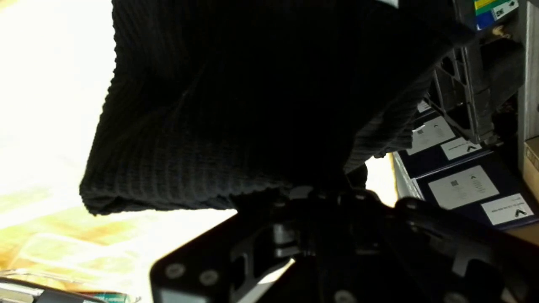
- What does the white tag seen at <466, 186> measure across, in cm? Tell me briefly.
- Approximately 9.4 centimetres.
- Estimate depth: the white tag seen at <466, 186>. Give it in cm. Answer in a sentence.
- The depth is 89.2 centimetres.
